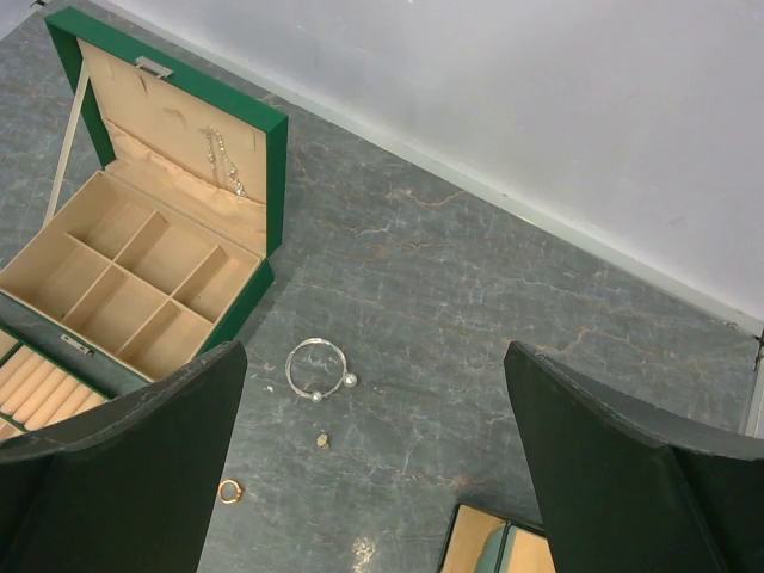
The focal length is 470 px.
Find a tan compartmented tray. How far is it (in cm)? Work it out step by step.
Location: (128, 273)
Opposite edges: (49, 224), (214, 325)
Apparent size = √((214 - 49)² + (325 - 224)²) = 193 px
Actual size ≈ 21.6 cm
Depth = focal length × actual size / apparent size = 470 × 21.6 / 193 = 52.6 cm
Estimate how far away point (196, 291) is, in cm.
54.3
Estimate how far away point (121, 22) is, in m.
0.69
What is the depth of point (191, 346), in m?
0.52
